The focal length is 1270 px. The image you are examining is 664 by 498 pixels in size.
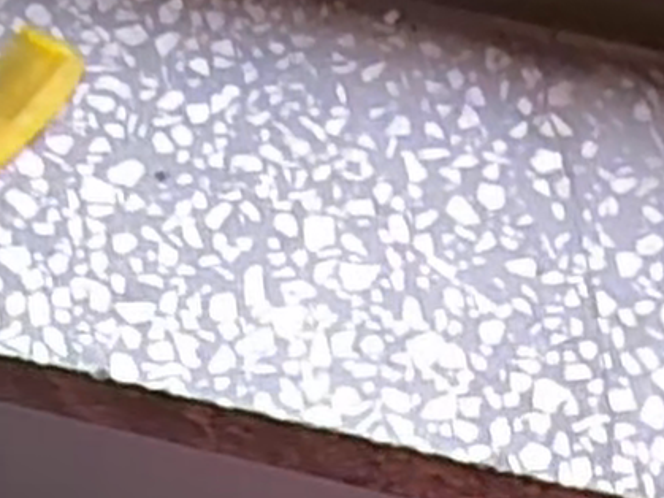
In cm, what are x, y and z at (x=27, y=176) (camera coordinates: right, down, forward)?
(-11.6, -2.7, 48.7)

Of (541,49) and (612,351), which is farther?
(541,49)

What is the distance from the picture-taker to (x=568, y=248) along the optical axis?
0.483m

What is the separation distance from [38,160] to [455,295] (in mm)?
168

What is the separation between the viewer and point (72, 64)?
1.689 ft

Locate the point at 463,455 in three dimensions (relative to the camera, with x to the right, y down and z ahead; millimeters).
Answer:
(46, 72, 438)

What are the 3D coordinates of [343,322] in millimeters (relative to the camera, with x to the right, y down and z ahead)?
(4, 27, 462)

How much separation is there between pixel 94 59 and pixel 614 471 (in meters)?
0.260

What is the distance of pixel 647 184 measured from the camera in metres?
0.500

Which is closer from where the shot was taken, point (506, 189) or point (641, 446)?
point (641, 446)

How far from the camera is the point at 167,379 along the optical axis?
447 mm

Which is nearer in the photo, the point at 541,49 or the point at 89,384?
the point at 89,384

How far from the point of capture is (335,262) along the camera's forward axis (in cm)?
47.6

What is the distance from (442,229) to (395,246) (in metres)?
0.020

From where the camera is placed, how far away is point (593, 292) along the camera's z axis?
0.474m

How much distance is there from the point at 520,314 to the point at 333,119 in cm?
11.0

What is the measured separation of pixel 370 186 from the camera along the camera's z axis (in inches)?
19.41

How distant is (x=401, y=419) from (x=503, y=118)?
139 millimetres

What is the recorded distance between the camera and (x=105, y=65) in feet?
1.691

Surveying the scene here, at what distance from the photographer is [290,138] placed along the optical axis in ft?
1.650
